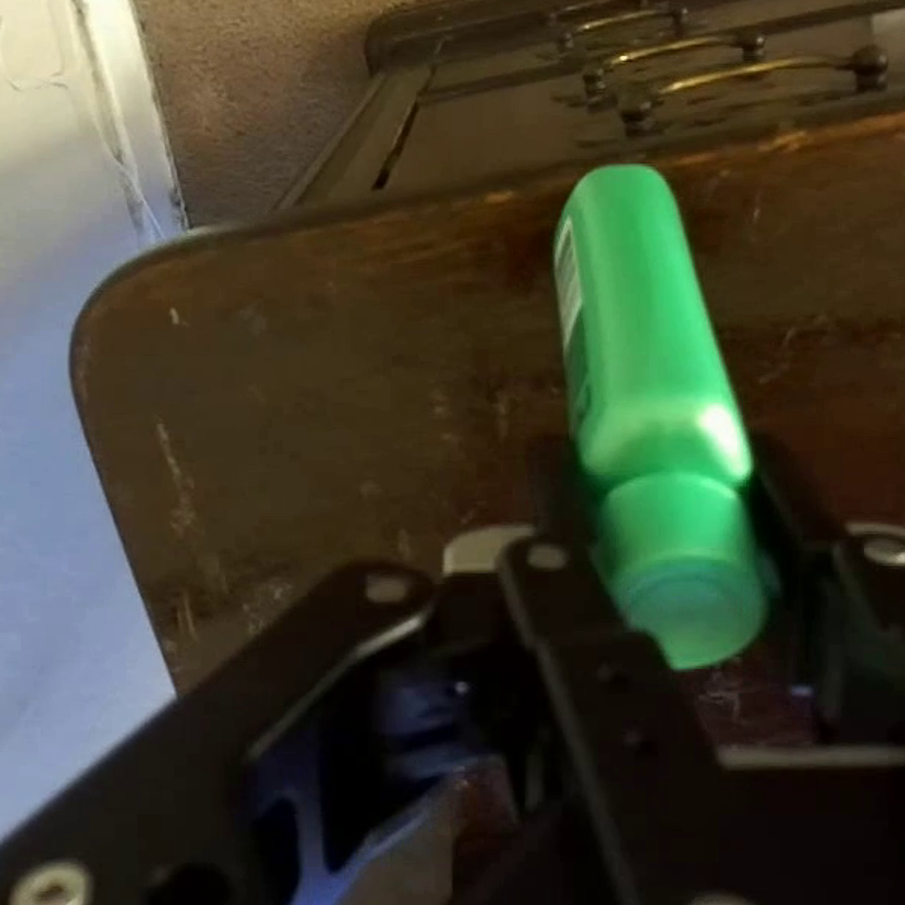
Judging by eye, the slim green bottle is 17 cm from the camera.
